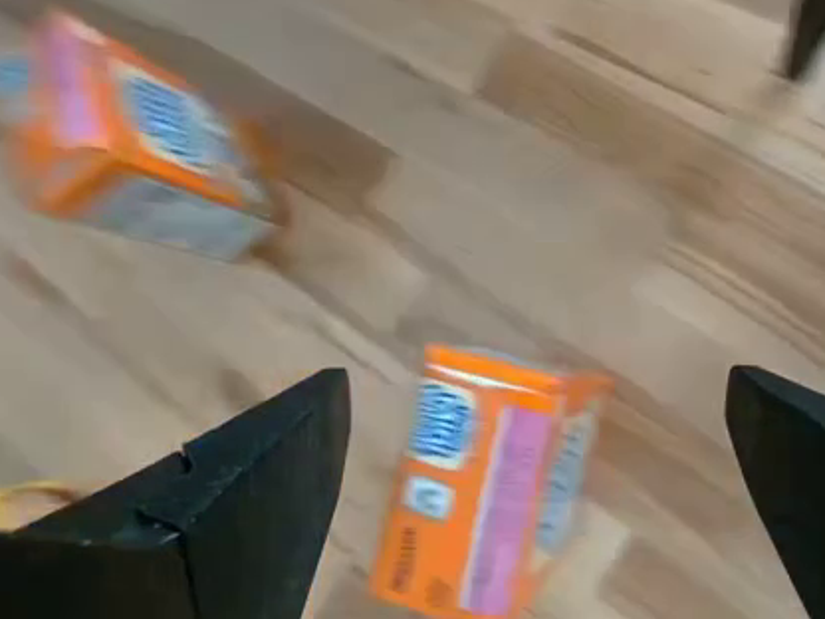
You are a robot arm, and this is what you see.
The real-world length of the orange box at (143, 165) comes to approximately 4.9 inches.
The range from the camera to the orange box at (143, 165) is 9.8 inches.
